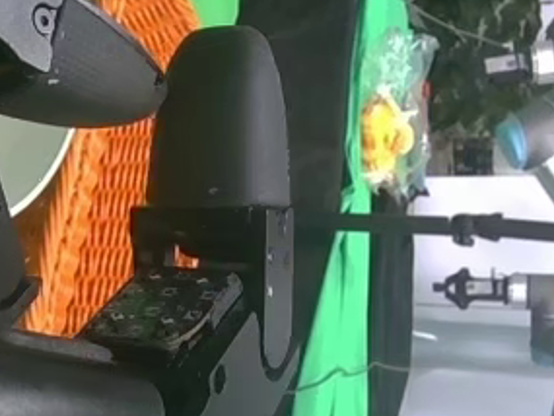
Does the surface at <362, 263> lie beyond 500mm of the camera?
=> yes
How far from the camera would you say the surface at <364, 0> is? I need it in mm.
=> roughly 1181mm
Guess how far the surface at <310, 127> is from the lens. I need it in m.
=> roughly 1.094m
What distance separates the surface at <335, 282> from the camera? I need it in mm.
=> roughly 1049mm
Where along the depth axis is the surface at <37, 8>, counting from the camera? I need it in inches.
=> roughly 4.1in
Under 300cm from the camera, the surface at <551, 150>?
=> yes
